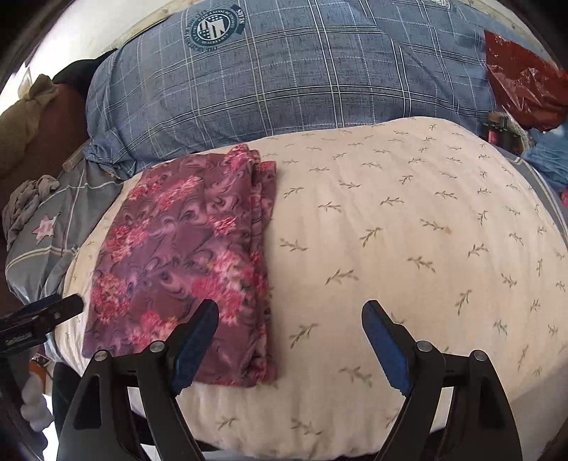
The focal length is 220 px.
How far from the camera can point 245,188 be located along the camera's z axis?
8.37 inches

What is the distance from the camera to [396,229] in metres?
0.185

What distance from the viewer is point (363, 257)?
0.176 meters

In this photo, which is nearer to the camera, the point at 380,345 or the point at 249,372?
the point at 380,345

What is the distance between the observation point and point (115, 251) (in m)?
0.186

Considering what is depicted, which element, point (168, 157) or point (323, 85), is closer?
point (323, 85)

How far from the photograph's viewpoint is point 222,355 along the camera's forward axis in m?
0.124

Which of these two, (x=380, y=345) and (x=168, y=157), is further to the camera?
(x=168, y=157)

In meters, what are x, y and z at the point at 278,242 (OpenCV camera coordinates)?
(-0.009, 0.000, 0.203)

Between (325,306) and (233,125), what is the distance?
421 mm

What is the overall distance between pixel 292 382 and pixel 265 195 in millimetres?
186

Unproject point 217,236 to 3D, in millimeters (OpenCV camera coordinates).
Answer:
(-56, -4, 170)

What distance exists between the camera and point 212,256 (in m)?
0.160

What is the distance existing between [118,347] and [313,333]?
0.554 feet

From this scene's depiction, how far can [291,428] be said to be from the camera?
4.55 inches

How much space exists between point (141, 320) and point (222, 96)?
1.460 feet

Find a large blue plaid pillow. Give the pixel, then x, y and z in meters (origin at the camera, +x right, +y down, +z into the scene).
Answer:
[284,82], at (-0.006, -0.323, 0.355)

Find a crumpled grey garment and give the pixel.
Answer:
[25, 202]

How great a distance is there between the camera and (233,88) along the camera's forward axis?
14.48 inches
